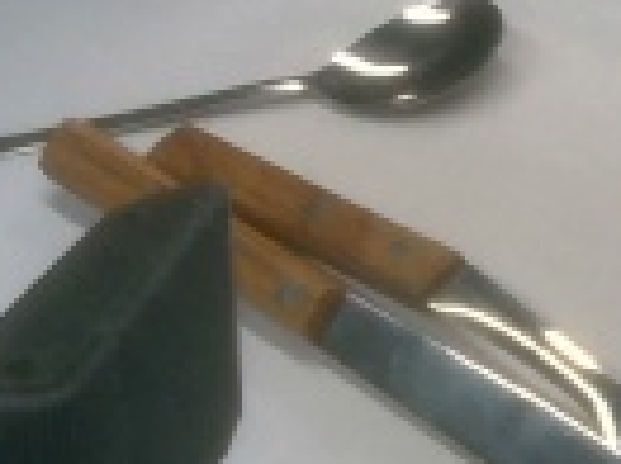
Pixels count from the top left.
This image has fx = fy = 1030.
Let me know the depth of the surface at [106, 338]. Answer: 7.6 centimeters
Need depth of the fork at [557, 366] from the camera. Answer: 19.1 centimeters
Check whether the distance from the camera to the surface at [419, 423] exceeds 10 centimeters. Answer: yes
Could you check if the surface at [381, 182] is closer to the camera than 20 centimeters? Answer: no
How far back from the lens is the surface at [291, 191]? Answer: 23.1 centimeters
